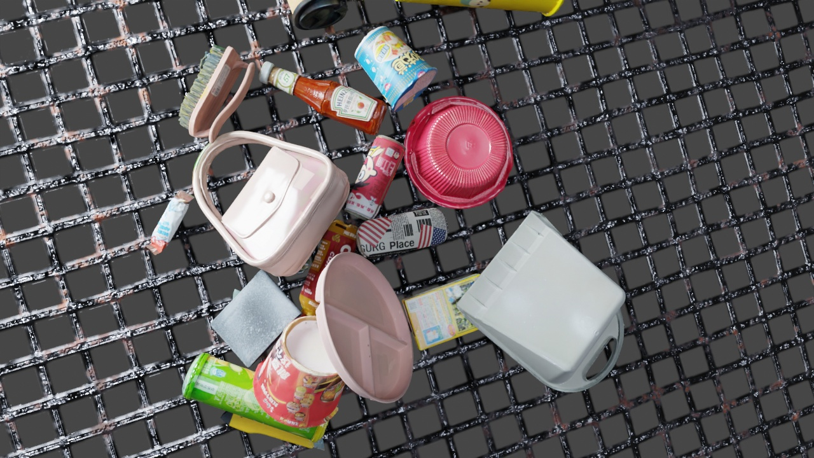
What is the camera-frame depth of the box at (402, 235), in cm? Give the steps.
Opposite edges: (357, 241), (447, 224)
True span across the view ≈ 14.8 cm
Span in the image = sqrt((447 - 357)^2 + (241 - 224)^2) = 92 px
Focal length ≈ 580 px
Depth = focal length * true span / span in the image = 580 * 14.8 / 92 = 93.3 cm
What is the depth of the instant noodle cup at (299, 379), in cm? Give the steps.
Opposite edges: (301, 316), (301, 427)
True span across the view ≈ 16.3 cm
Span in the image = 427 - 316 = 111 px
Depth = focal length * true span / span in the image = 580 * 16.3 / 111 = 85.2 cm
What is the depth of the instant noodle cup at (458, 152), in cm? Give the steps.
Opposite edges: (458, 96), (458, 209)
True span across the view ≈ 18.6 cm
Span in the image = 209 - 96 = 113 px
Depth = focal length * true span / span in the image = 580 * 18.6 / 113 = 95.5 cm
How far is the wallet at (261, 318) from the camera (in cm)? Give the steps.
Opposite edges: (227, 344), (281, 290)
True span across the view ≈ 11.8 cm
Span in the image = sqrt((281 - 227)^2 + (344 - 290)^2) = 76 px
Depth = focal length * true span / span in the image = 580 * 11.8 / 76 = 90.1 cm
